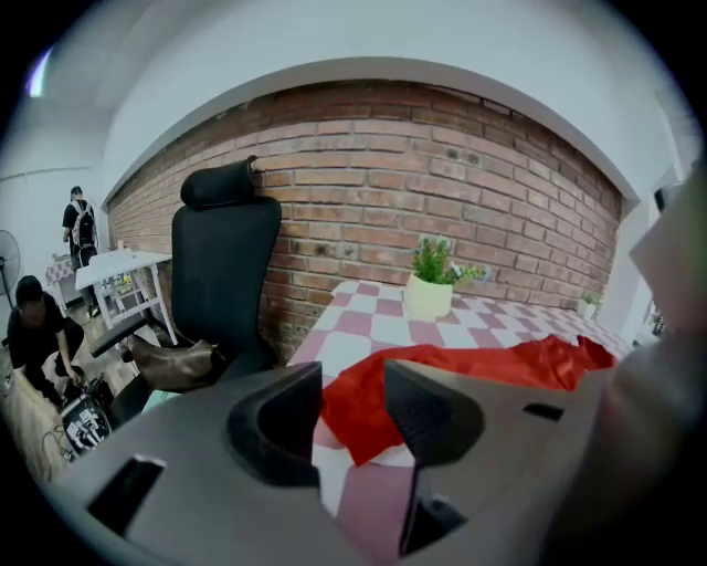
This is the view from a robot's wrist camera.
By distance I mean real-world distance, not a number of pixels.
[request] Give an estimate of the distance between point column 273, row 205 and point column 265, row 217.
[reply] 4.3 centimeters
[request] Work out whether point column 371, row 377 or point column 234, row 273 is the more distant one.
[reply] point column 234, row 273
[request] What's the distance from my viewpoint to point column 265, row 217?
[reply] 43.9 centimeters
[request] Compute the depth of point column 262, row 313 in camera coordinates.
[reply] 67.6 centimeters
